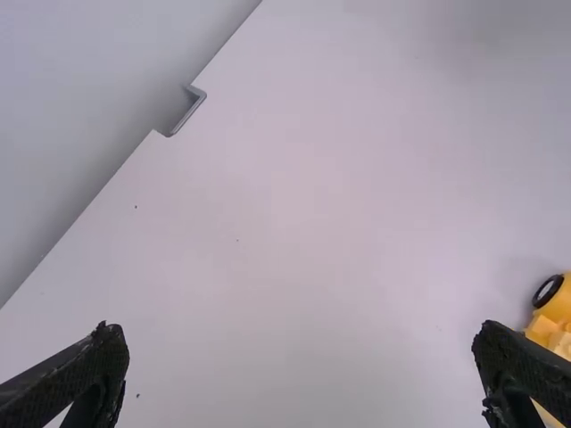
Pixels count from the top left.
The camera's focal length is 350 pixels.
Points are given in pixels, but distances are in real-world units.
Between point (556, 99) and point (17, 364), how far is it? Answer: 536 mm.
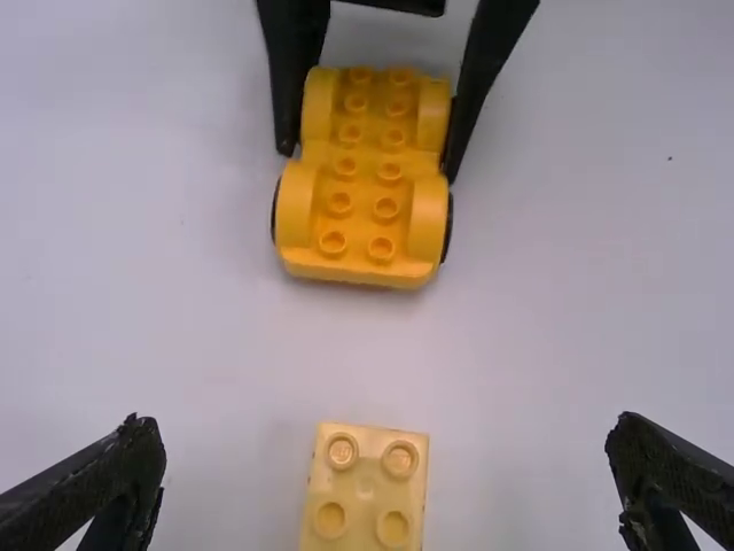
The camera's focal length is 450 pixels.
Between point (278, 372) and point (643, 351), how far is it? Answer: 130 mm.
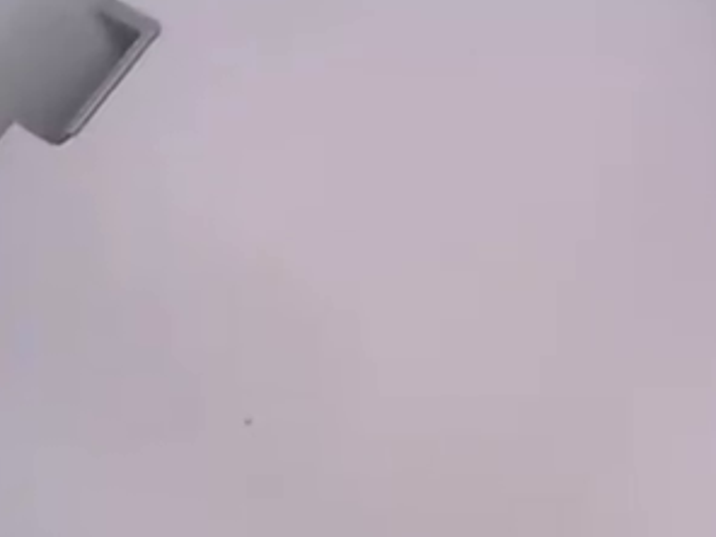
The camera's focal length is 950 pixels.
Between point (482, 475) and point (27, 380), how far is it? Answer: 171 mm.
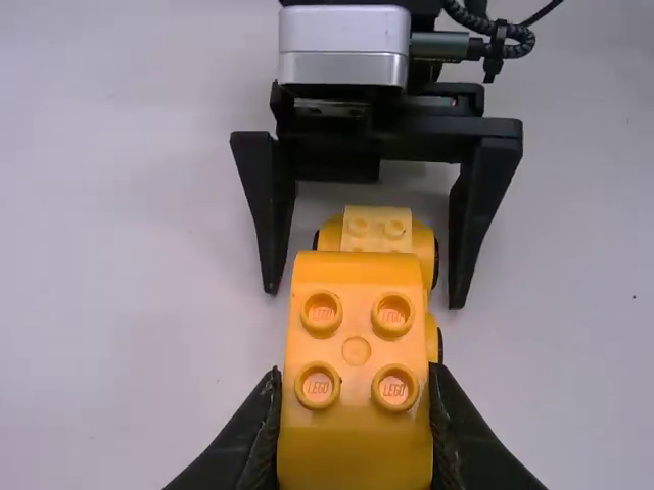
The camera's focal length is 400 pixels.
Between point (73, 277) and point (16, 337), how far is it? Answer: 38 mm.
